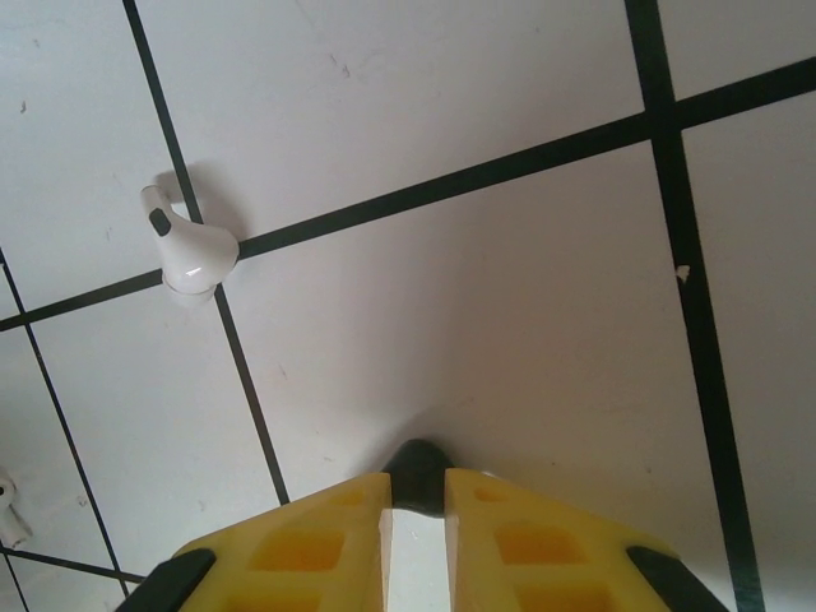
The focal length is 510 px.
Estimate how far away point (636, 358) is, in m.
0.080
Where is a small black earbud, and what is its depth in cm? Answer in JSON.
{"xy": [417, 463], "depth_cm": 10.1}
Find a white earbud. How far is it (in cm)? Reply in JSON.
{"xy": [189, 249], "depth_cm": 10.5}
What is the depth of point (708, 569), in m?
0.083
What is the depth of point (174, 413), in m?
0.144
